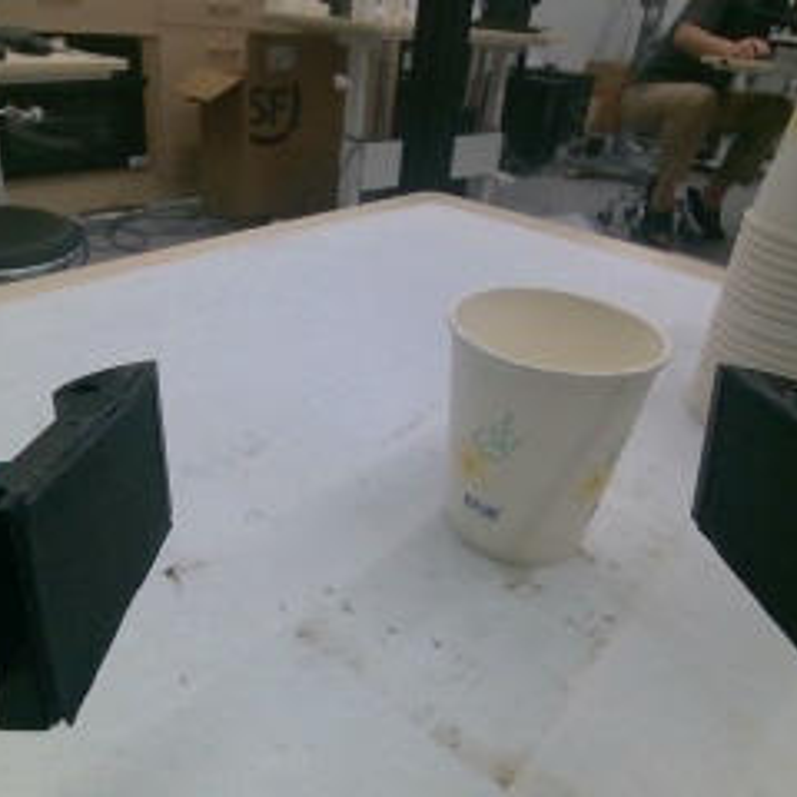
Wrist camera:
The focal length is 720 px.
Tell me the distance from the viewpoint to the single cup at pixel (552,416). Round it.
It's 22 cm away.
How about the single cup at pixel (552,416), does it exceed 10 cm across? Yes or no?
No.
